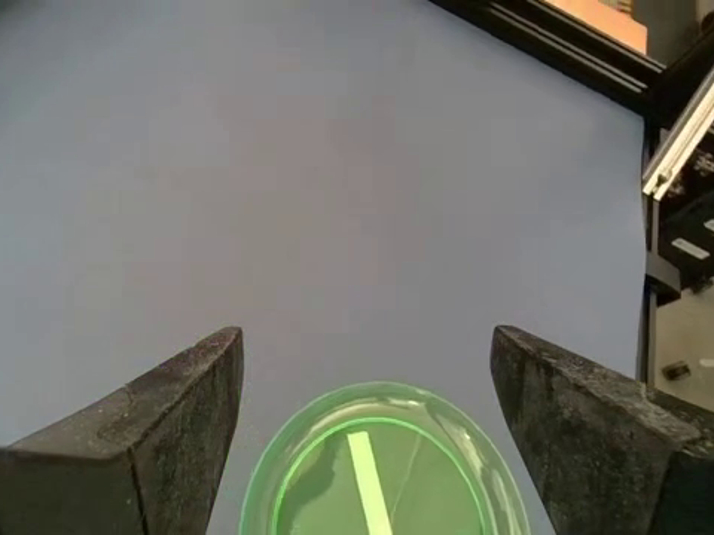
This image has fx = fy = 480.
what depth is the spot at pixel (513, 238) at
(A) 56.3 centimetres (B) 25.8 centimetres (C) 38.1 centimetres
C
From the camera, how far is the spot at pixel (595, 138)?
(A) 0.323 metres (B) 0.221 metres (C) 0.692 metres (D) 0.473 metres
D
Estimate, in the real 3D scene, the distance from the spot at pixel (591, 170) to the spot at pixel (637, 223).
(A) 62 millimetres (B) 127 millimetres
A
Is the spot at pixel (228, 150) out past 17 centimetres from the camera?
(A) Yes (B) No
A
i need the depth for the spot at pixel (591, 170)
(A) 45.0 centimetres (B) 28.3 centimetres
A
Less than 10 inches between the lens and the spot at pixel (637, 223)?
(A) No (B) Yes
A
